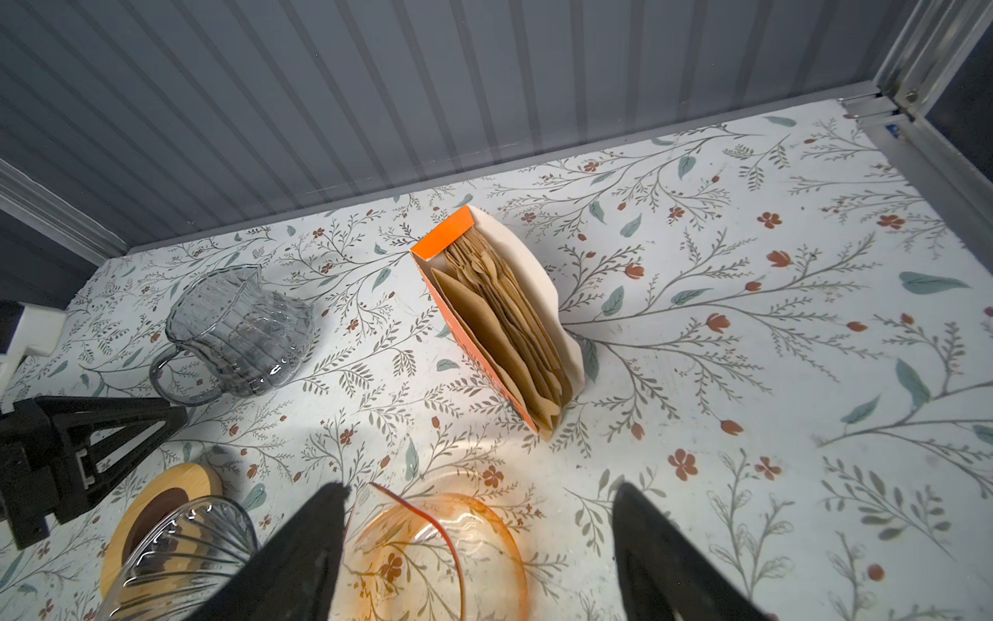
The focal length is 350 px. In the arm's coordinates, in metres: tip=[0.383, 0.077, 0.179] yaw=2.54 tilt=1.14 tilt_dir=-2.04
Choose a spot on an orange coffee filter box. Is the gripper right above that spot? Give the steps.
Orange coffee filter box: pixel (500, 323)
Spot straight below the gripper: (549, 550)
Gap right in the image ≈ -0.008 m
Gap up in the image ≈ 0.114 m
Image right, in the arm's axes = (cos(yaw), sin(yaw)) = (cos(2.54), sin(2.54)) = (-0.824, 0.566)
Image up, in the arm's axes = (-sin(yaw), cos(yaw)) = (-0.566, -0.824)
Move = gap right * image right + gap up * image up = -0.008 * (-0.824, 0.566) + 0.114 * (-0.566, -0.824) = (-0.058, -0.098) m
Target = tip + move = (0.383, 0.077) + (-0.058, -0.098) = (0.325, -0.021) m
Distance to move = sqrt((-0.058)^2 + (-0.098)^2) = 0.114 m
Lined up (within 0.02 m)? 0.114 >= 0.02, so no
